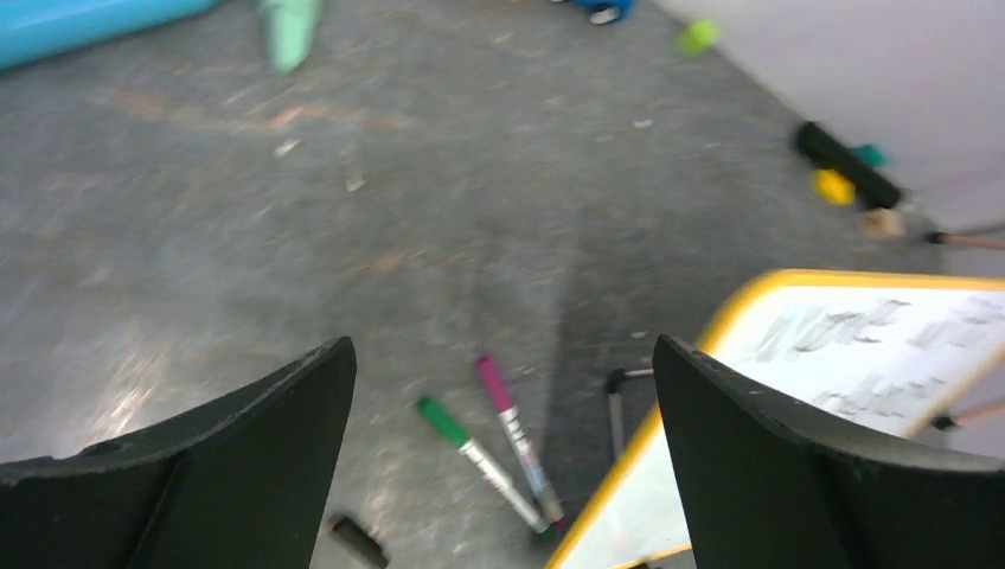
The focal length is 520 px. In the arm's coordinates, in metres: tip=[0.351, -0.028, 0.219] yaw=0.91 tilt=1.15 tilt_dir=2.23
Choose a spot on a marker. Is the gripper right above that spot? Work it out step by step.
Marker: pixel (497, 390)
Where the gripper would land: (351, 375)
Gap right in the picture ≈ 0.101 m
Gap up in the picture ≈ -0.009 m
Picture right, in the arm's axes = (cos(yaw), sin(yaw)) = (cos(0.91), sin(0.91)) = (0.614, 0.790)
Picture up, in the arm's axes = (-sin(yaw), cos(yaw)) = (-0.790, 0.614)
Move = gap right × picture right + gap up × picture up = 0.101 × (0.614, 0.790) + (-0.009) × (-0.790, 0.614) = (0.069, 0.074) m
Goal = tip + move = (0.351, -0.028) + (0.069, 0.074) = (0.420, 0.046) m
Distance to move = √(0.069² + 0.074²) = 0.101 m
Lined up (within 0.02 m)? 0.101 ≥ 0.02, so no
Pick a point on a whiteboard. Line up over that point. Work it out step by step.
Whiteboard: pixel (870, 343)
Where the gripper would land: (351, 375)
Gap right in the picture ≈ 0.247 m
Gap up in the picture ≈ 0.015 m
Picture right, in the arm's axes = (cos(yaw), sin(yaw)) = (cos(0.91), sin(0.91)) = (0.614, 0.790)
Picture up, in the arm's axes = (-sin(yaw), cos(yaw)) = (-0.790, 0.614)
Move = gap right × picture right + gap up × picture up = 0.247 × (0.614, 0.790) + 0.015 × (-0.790, 0.614) = (0.140, 0.204) m
Goal = tip + move = (0.351, -0.028) + (0.140, 0.204) = (0.491, 0.176) m
Distance to move = √(0.140² + 0.204²) = 0.247 m
Lined up before the move (within 0.02 m)? 0.247 ≥ 0.02, so no
